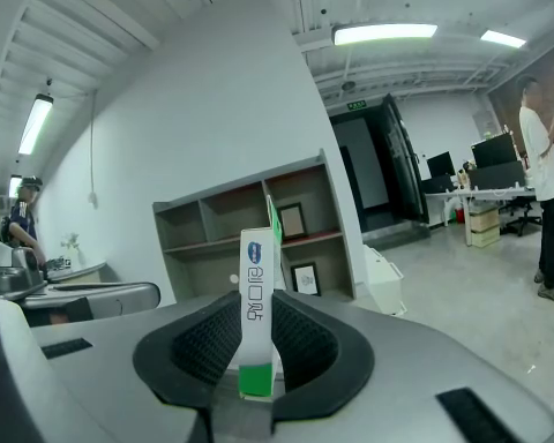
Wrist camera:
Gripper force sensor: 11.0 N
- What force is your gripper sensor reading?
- 11.0 N
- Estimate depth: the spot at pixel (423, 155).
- about 2483 mm
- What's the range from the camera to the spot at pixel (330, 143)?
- about 726 mm
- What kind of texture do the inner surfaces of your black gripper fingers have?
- They have a fine, textured pattern of small repeating marks.
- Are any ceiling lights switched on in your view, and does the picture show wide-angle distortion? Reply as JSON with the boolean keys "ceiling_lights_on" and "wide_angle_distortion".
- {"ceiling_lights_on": true, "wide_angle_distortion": true}
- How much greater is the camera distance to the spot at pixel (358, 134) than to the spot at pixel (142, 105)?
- about 2377 mm
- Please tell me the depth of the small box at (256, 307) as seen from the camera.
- about 105 mm
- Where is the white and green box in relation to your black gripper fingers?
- The white and green box is between the two black gripper fingers.
